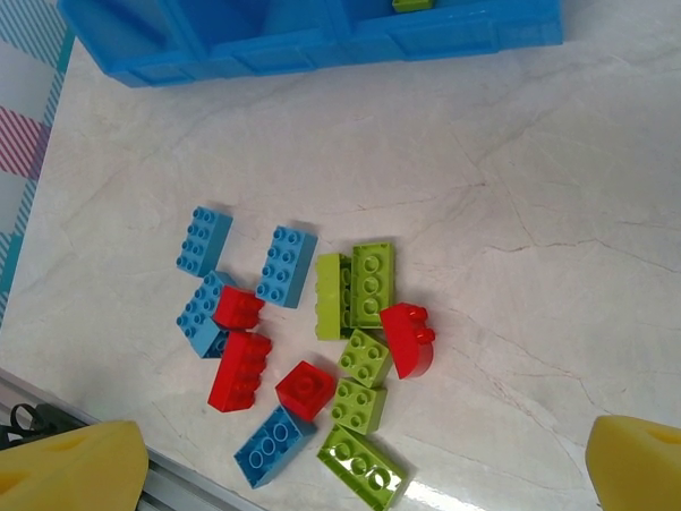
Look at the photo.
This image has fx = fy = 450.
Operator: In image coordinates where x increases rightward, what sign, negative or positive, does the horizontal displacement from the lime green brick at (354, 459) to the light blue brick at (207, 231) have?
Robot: negative
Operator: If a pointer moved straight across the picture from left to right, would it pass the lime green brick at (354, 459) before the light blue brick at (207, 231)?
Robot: no
